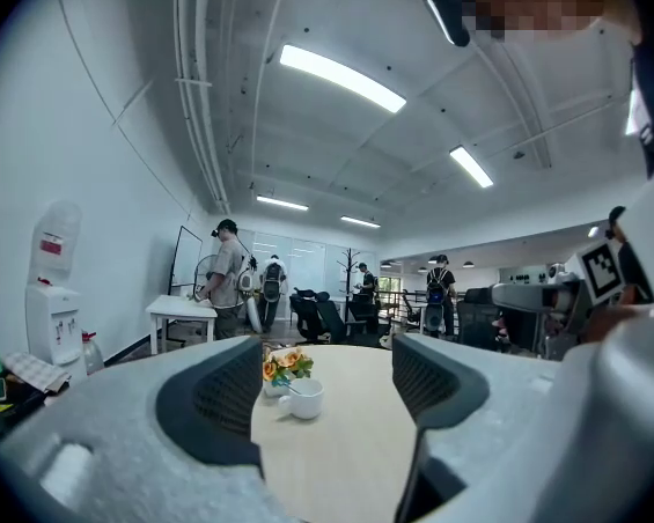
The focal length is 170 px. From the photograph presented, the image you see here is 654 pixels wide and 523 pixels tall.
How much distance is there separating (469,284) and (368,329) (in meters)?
4.13

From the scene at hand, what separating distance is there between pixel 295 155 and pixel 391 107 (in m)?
2.65

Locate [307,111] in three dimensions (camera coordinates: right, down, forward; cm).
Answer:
(-33.8, -243.7, 229.6)

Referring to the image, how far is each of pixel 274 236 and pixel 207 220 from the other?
6.252 feet

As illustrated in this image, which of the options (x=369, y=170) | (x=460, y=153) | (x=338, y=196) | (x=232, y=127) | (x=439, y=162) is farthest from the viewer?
(x=338, y=196)

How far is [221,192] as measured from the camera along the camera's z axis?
308.6 cm

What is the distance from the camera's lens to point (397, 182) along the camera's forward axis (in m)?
3.99

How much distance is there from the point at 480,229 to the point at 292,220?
519.0 cm

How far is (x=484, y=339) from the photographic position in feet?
4.68

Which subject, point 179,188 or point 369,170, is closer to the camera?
point 179,188

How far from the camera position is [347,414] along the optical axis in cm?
44.5

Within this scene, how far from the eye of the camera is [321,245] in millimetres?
5525

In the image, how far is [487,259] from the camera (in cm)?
402.5

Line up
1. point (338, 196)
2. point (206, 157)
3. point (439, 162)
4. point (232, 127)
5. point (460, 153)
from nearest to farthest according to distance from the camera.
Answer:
point (460, 153) < point (206, 157) < point (232, 127) < point (439, 162) < point (338, 196)

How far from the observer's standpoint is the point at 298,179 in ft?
13.76

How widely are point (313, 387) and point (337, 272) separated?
17.139 feet

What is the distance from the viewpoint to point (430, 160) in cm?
293.6

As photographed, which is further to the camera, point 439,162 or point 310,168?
point 310,168

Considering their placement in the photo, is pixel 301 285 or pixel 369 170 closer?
pixel 369 170

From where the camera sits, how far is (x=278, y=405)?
1.465 ft

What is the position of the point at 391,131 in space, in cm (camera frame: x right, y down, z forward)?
(113.0, -228.9, 251.2)

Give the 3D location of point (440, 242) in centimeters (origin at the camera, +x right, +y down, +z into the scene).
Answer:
(317.9, -52.0, 435.8)

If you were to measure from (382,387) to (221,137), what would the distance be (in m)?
4.18
